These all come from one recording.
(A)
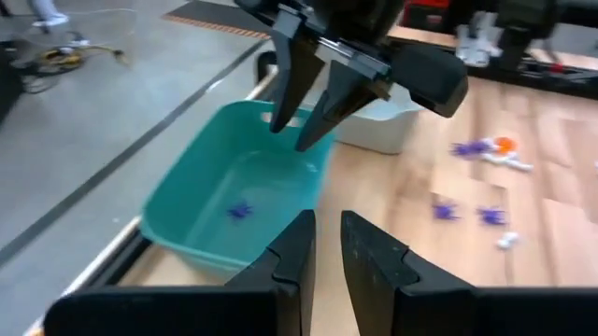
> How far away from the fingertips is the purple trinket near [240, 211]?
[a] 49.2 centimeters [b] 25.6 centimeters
[b] 25.6 centimeters
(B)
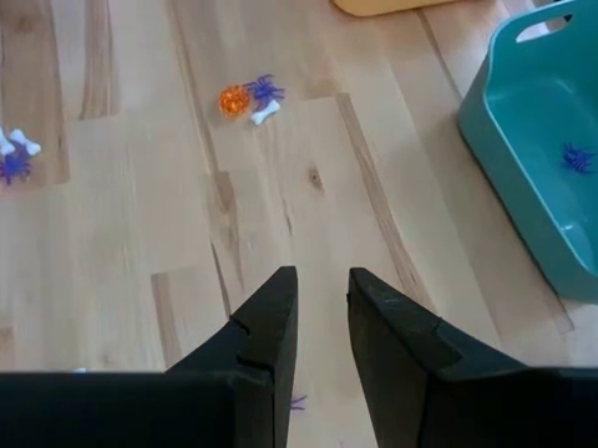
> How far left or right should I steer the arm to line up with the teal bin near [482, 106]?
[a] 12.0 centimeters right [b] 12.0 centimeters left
[a] 12.0 centimeters right
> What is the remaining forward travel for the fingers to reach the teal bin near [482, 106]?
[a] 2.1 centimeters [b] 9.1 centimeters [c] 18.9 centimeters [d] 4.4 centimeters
[c] 18.9 centimeters
